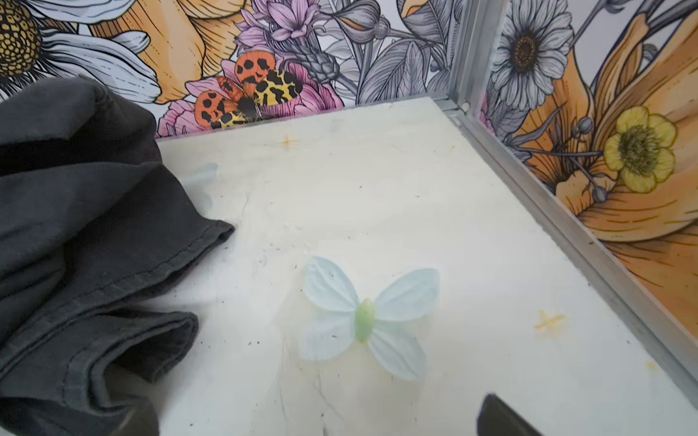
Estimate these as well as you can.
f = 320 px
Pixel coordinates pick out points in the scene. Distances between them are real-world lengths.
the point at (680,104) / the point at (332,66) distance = 33.8 cm
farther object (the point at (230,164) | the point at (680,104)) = the point at (230,164)
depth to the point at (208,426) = 18.2 cm
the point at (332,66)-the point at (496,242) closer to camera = the point at (496,242)
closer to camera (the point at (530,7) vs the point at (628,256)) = the point at (628,256)
